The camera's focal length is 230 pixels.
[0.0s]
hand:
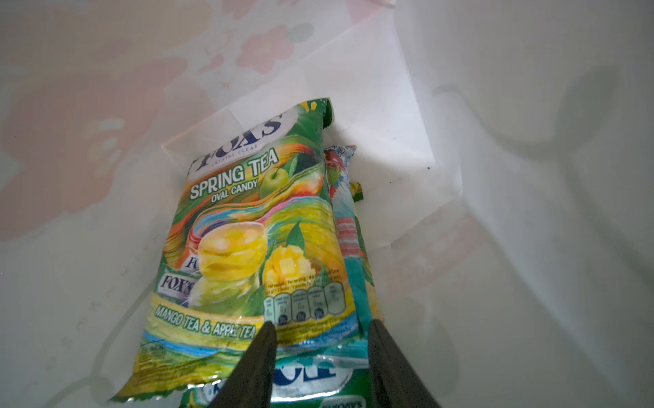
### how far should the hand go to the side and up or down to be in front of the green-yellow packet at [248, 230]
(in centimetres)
Left by 4.4 centimetres, then up by 1.0 centimetres.

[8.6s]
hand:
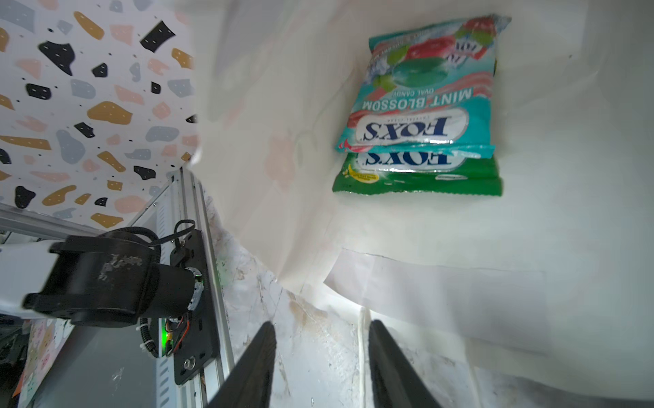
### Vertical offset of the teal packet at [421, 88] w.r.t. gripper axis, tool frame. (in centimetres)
Up by 8.1 centimetres.

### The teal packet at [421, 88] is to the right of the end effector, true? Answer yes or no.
Yes.

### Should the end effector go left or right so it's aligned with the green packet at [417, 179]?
Right.

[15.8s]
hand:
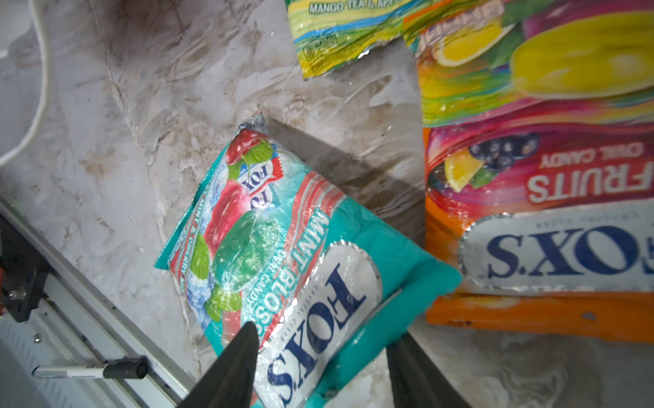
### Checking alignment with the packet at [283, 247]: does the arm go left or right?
Left.

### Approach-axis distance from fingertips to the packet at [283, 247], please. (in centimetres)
2.7 centimetres.

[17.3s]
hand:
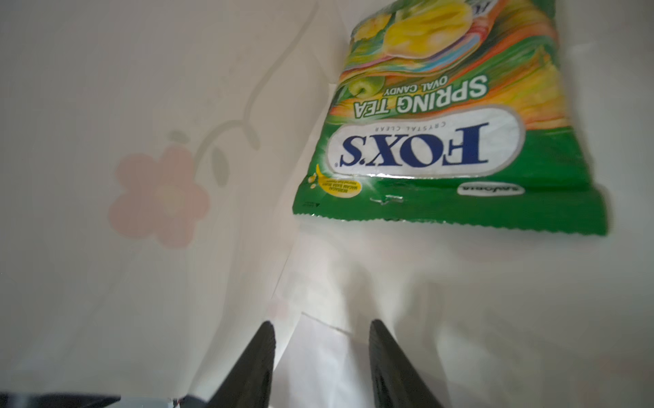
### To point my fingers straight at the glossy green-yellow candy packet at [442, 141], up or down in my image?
Up.

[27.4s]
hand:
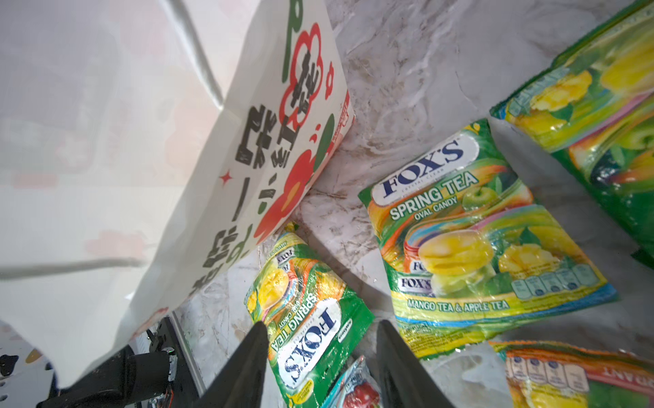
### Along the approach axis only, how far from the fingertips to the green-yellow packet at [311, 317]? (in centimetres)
10.6 centimetres.

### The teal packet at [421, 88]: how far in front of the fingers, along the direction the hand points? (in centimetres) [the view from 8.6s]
17.1 centimetres.

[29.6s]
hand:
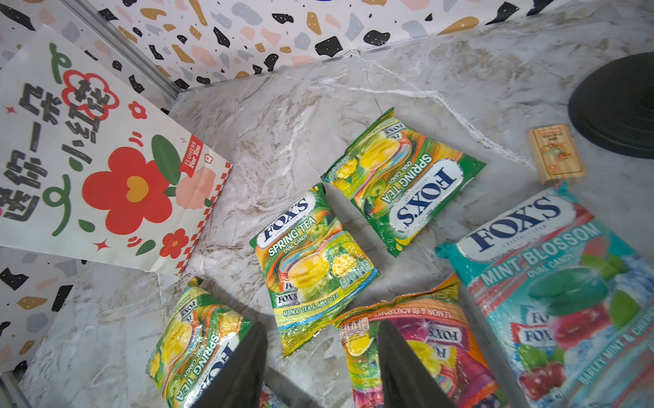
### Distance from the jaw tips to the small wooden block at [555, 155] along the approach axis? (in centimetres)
16.2 centimetres.

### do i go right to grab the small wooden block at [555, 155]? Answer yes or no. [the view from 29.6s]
Yes.

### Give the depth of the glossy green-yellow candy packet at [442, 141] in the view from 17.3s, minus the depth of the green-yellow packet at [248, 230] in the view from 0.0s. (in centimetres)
-2.5 centimetres.

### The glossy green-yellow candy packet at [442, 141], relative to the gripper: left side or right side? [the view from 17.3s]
Right.

